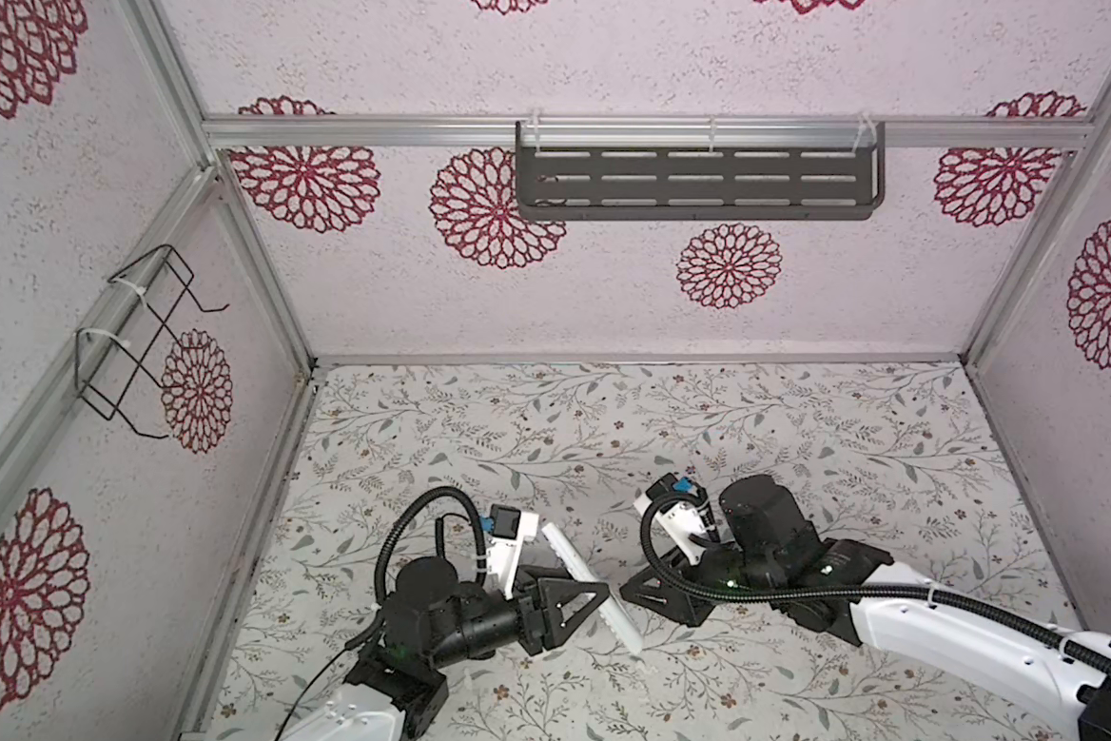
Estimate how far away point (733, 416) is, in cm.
116.2
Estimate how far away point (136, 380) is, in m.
0.773
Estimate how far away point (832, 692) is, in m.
0.873
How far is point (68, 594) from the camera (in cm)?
73.9
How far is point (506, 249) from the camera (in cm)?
111.4
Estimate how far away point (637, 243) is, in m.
1.112
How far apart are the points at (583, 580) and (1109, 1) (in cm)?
92.2
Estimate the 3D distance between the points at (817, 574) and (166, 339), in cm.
77.2
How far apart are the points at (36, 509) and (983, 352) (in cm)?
135.1
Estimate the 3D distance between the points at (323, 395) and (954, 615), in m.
1.008
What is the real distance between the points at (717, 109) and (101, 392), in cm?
80.0
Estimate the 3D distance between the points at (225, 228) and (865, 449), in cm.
101.8
